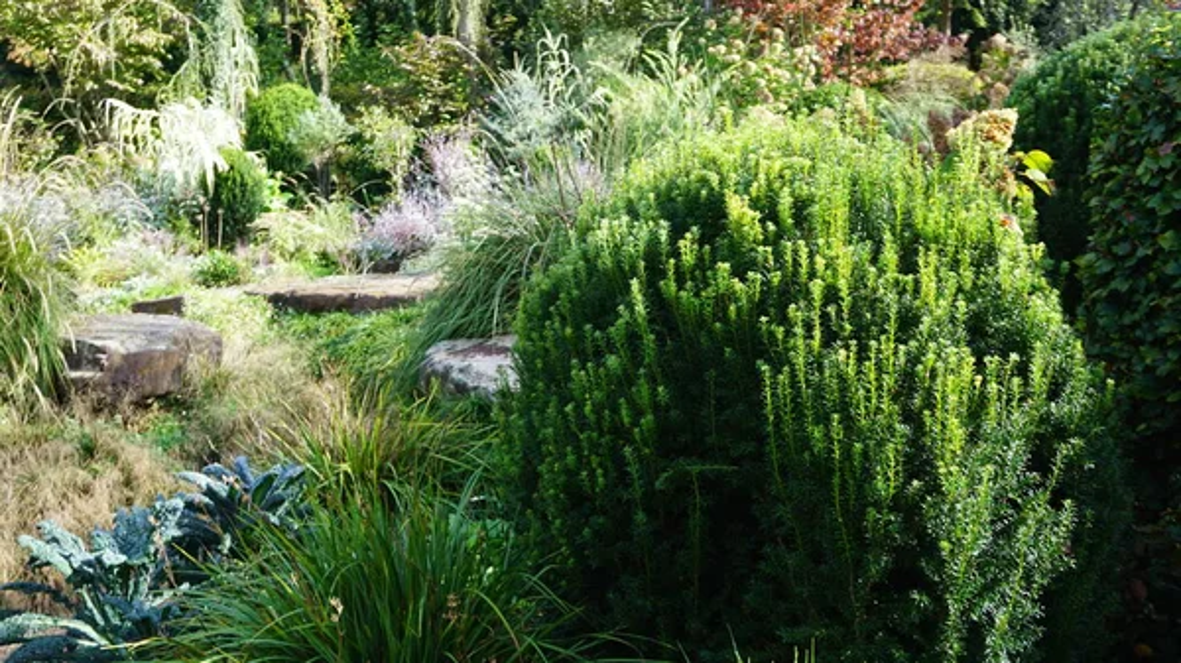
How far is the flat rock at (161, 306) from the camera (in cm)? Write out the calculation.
Edge pixels: (130, 305), (185, 305)
Real span ≈ 39.8 cm
Span in pixels = 185 − 130 = 55 px
Focal length ≈ 1120 px
Depth = focal length × real span ÷ span in pixels = 1120 × 39.8 ÷ 55 = 810.5 cm
